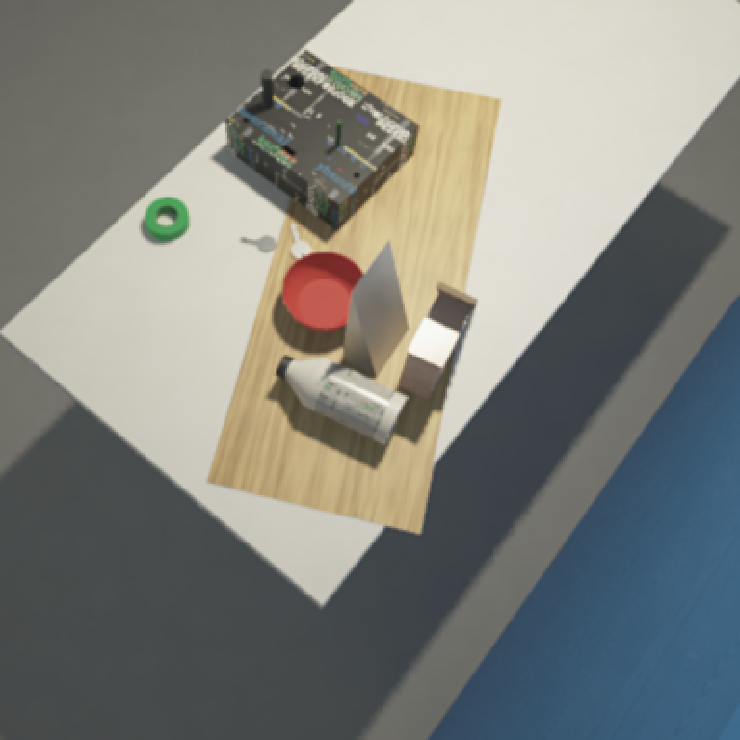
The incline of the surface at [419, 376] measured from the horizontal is 90°.
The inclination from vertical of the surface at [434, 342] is 90°.
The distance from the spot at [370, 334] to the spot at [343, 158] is 27.4 centimeters.
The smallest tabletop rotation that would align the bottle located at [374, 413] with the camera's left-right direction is 25°.
